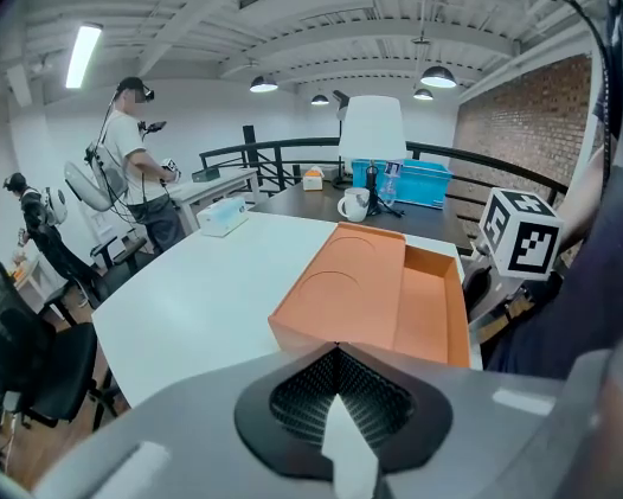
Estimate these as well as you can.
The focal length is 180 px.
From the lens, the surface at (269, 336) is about 0.26 meters away.
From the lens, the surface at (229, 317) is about 0.29 meters away.
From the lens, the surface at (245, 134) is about 2.93 meters away.
